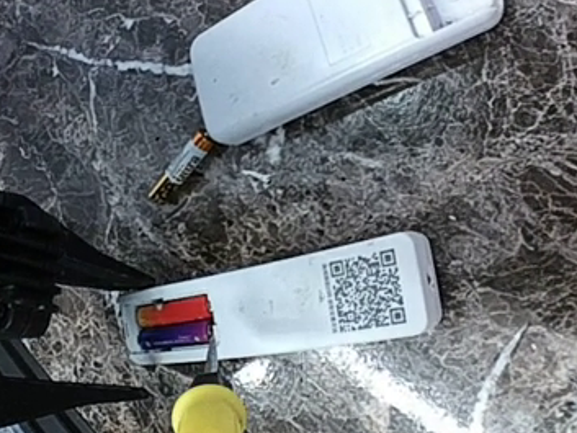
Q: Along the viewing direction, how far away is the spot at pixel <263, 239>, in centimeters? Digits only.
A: 24.0
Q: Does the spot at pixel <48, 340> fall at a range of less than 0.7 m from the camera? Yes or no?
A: yes
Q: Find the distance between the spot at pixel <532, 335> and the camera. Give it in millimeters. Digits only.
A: 179
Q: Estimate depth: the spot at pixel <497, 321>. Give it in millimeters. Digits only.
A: 187
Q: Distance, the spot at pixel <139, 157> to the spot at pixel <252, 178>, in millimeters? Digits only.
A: 73
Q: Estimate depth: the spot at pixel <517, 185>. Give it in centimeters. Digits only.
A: 18.4
